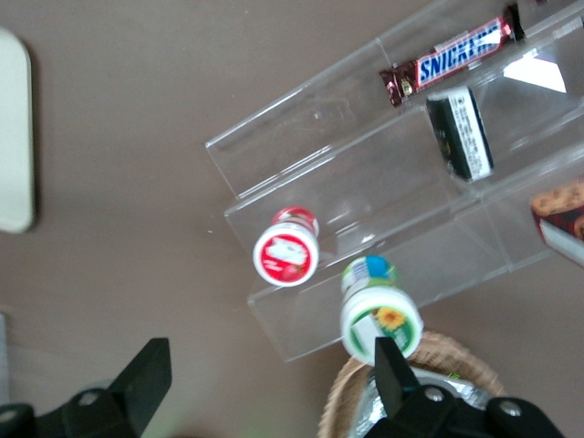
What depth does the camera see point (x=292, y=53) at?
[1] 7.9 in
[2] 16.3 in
[2]
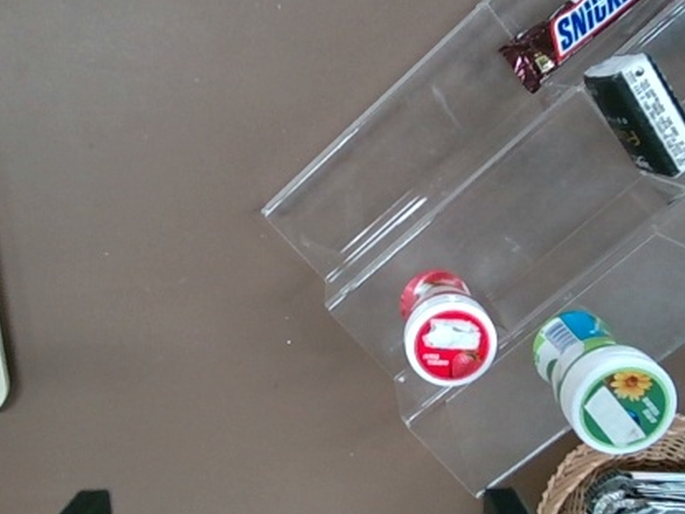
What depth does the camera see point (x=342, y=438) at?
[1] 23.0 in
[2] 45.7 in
[1]
